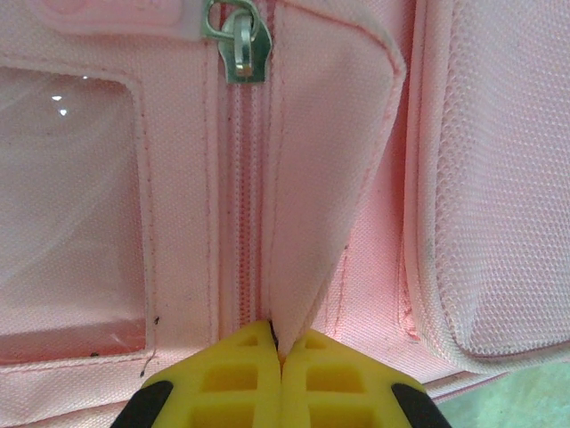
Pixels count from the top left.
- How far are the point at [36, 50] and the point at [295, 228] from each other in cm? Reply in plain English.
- Roughly 6.5 cm in a straight line.
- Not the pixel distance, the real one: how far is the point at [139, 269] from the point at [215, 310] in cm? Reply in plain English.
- My estimate is 2.2 cm.
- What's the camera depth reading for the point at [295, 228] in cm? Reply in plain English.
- Depth: 8.1 cm.
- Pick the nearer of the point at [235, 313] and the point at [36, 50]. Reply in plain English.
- The point at [36, 50] sits closer.
